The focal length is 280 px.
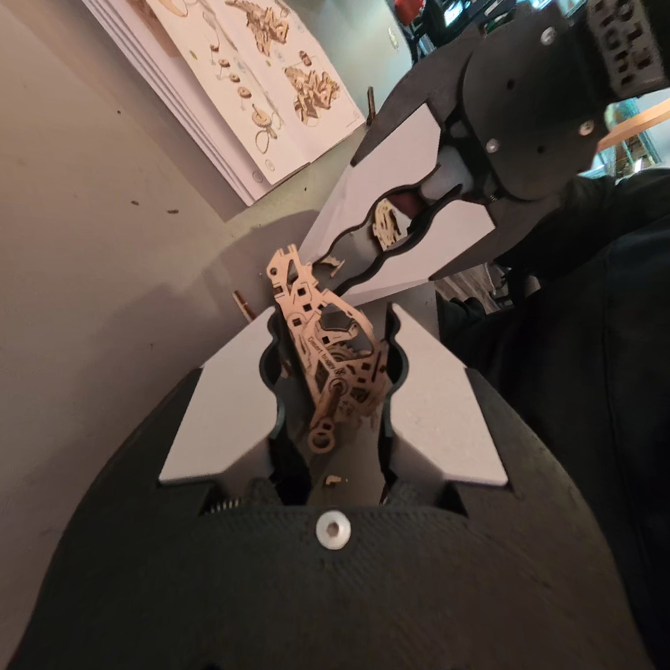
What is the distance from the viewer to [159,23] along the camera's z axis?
0.443 feet

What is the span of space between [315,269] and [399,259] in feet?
0.230

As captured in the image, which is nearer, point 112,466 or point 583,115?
point 112,466

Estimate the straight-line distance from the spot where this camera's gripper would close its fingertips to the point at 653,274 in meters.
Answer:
0.262

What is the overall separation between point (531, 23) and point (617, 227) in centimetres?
25.9

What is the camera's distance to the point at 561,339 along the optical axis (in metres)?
0.256

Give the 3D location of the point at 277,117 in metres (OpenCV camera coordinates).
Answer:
(-0.037, -0.142, 0.183)

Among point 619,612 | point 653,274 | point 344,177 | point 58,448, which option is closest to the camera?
point 619,612

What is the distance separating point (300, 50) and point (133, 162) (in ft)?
0.611

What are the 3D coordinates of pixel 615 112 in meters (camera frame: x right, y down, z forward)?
(3.897, -3.091, 3.911)

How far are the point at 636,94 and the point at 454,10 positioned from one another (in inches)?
183.36

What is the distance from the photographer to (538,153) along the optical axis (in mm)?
129

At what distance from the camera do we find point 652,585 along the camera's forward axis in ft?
0.567

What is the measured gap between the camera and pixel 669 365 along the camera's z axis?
0.653ft

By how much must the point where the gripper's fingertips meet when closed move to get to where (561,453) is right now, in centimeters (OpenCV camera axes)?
(18.1, 11.0, 7.3)

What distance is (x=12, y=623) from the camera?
0.074 m

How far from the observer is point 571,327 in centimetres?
25.4

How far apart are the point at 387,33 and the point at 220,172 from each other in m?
0.521

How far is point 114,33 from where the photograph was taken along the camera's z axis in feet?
0.416

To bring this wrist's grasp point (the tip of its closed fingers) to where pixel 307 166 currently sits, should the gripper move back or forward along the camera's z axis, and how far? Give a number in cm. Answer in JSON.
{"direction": "forward", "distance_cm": 6.6}

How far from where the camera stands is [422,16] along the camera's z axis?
2748 millimetres

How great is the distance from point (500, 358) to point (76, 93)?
36.2 cm

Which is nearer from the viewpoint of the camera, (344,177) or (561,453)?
(344,177)

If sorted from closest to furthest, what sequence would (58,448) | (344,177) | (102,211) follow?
(58,448)
(102,211)
(344,177)

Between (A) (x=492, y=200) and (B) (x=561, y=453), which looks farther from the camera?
(B) (x=561, y=453)

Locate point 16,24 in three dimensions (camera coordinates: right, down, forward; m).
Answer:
(-0.117, -0.114, 0.103)

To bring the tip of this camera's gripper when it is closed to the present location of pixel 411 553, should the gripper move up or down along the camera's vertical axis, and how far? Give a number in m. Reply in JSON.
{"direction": "down", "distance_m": 0.051}
